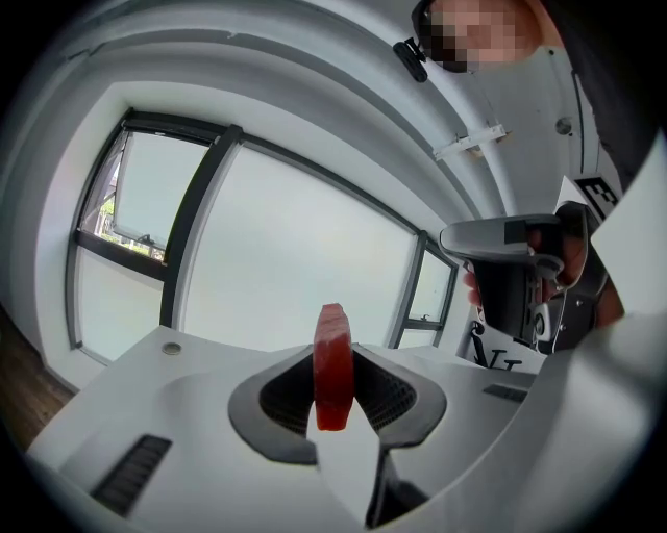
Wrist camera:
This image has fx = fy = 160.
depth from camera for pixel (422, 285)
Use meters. About 1.46 meters
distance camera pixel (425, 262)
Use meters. About 1.45 meters
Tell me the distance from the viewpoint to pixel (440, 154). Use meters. About 0.68 meters
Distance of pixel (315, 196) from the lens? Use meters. About 0.95 meters
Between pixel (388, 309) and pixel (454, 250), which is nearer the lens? Pixel (454, 250)
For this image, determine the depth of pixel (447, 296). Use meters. About 1.70 meters
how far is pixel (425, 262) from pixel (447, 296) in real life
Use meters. About 0.69 meters
